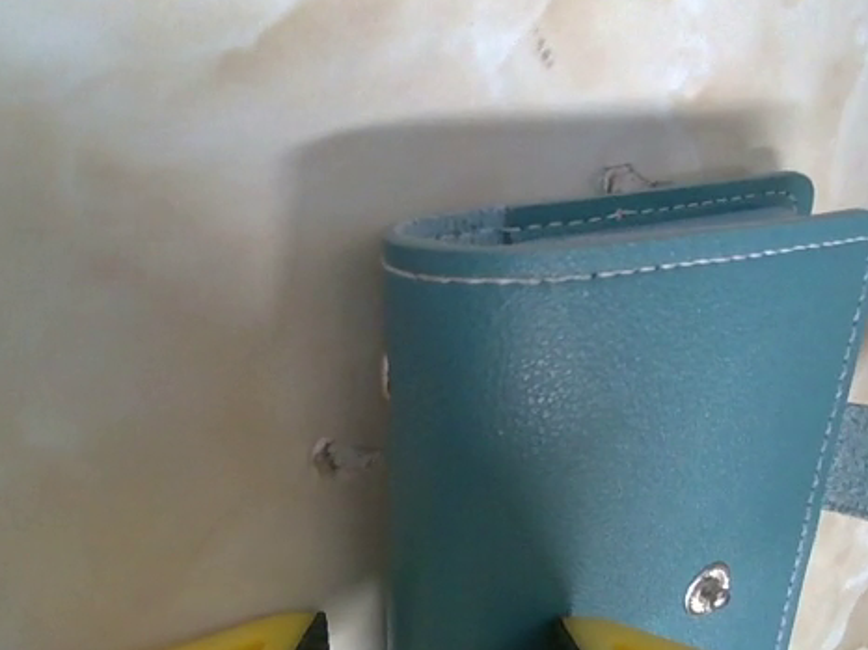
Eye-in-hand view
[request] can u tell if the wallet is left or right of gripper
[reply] right
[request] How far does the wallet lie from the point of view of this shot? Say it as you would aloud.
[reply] three inches
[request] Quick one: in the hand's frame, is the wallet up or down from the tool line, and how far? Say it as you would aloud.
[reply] up by one inch
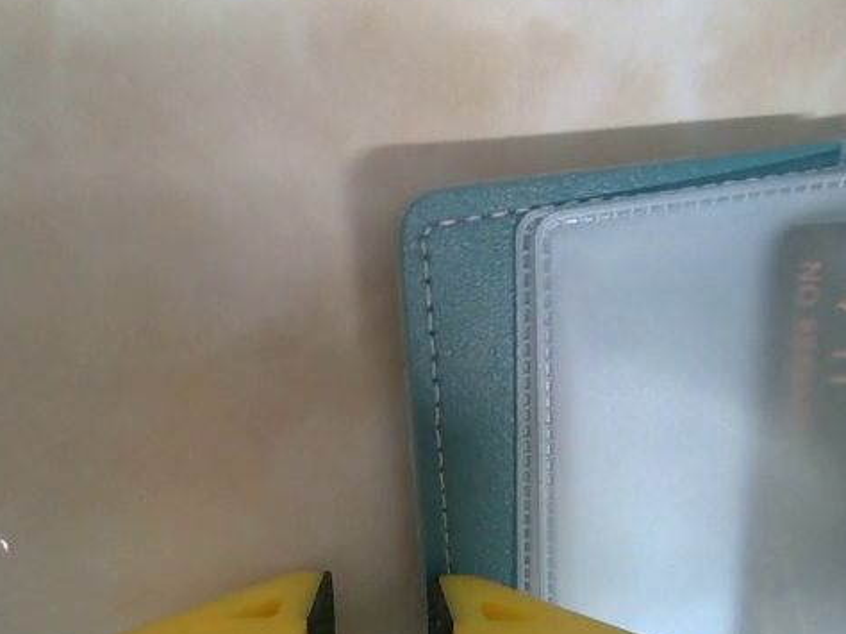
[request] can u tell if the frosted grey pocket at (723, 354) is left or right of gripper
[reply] right
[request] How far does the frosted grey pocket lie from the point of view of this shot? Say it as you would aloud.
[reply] four inches
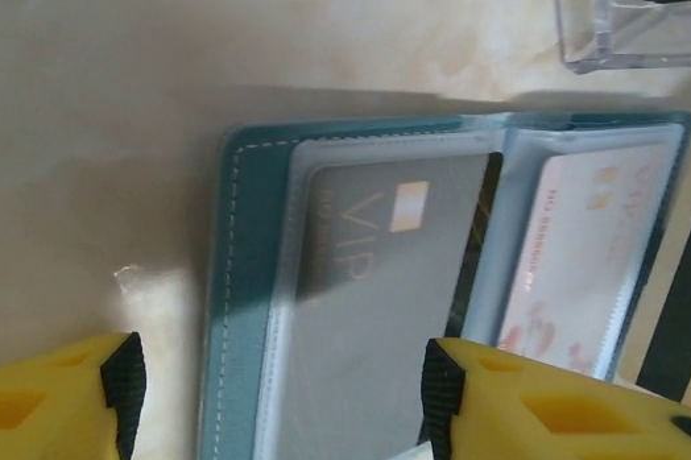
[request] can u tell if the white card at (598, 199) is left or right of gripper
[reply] right
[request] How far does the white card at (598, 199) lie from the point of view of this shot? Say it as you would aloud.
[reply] five inches
